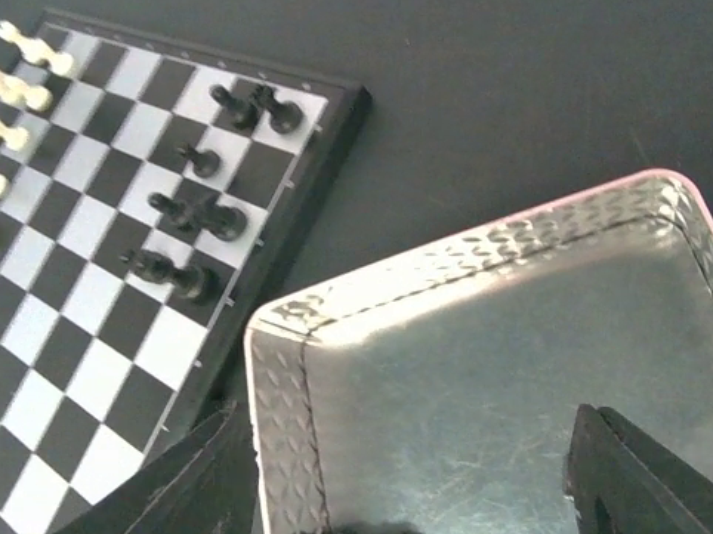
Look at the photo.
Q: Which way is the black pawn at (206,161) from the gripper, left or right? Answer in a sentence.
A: To center on the black pawn at (206,161), the arm must translate left.
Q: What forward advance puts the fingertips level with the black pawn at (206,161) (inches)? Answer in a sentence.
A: Depth-wise, along the approach, the black pawn at (206,161) lies in front of the fingers by 8.4 inches.
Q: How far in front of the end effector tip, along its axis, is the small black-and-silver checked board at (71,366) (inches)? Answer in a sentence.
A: The along-axis distance from the fingertips to the small black-and-silver checked board works out to 6.4 inches.
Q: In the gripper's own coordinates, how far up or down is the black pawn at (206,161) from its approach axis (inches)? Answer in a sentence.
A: In the end effector's frame, the vertical correction needed to align with the black pawn at (206,161) is 0.9 inches down.
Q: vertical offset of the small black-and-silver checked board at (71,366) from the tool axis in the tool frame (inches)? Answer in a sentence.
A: The up/down move of the end effector in its own frame that lines it up with the small black-and-silver checked board at (71,366) is 4.6 inches down.
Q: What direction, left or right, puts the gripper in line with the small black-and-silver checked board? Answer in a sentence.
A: Relative to the gripper, the small black-and-silver checked board is on the left.
